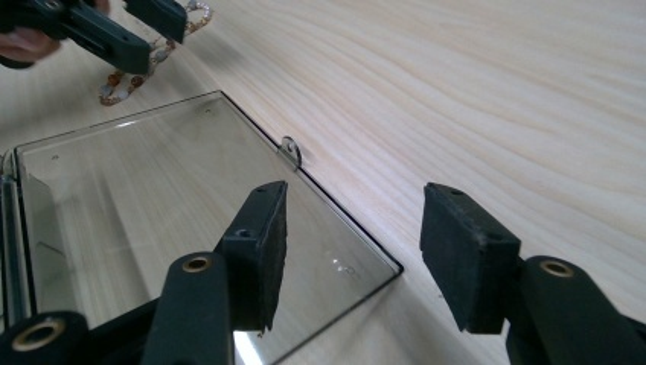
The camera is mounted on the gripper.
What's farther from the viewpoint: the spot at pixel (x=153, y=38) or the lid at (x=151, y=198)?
The spot at pixel (x=153, y=38), by depth.

